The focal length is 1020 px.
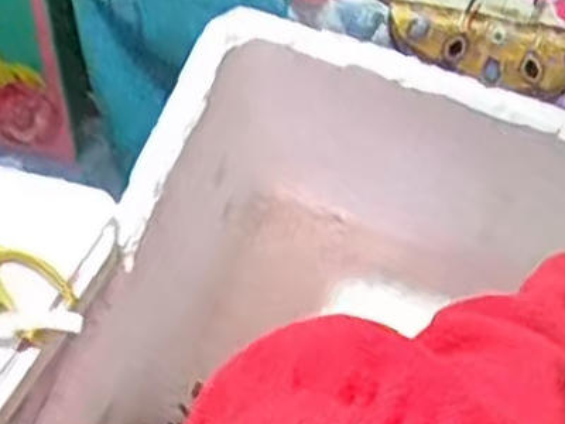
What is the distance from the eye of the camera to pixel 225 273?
0.807 meters

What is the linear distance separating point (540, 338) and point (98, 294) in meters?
0.304

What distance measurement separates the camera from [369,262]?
852 mm

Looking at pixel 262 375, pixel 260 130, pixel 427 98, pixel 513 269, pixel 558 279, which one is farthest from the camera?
pixel 513 269

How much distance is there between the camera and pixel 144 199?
0.606m

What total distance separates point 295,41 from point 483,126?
0.433 feet

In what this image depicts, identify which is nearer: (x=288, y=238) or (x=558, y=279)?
(x=558, y=279)

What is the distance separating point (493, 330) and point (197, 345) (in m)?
0.466

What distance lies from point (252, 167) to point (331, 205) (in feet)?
0.268

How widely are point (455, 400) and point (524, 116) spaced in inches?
15.73

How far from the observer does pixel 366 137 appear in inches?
28.23

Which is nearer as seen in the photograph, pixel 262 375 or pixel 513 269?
pixel 262 375

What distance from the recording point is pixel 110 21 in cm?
81.9

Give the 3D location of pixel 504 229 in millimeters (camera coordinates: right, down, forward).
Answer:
(168, 13, 760)

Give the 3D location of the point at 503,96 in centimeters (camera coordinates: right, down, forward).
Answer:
(14.0, -7.2, 64.1)

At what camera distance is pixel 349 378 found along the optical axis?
281 mm

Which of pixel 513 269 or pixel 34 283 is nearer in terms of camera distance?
pixel 34 283

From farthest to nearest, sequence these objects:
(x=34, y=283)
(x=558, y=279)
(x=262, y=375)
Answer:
(x=34, y=283), (x=558, y=279), (x=262, y=375)

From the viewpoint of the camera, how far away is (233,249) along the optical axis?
80.7cm

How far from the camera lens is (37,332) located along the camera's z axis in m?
0.527

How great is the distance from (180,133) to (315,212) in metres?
0.214

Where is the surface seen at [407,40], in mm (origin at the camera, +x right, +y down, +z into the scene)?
(91, -124, 746)

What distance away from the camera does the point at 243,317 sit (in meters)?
0.820
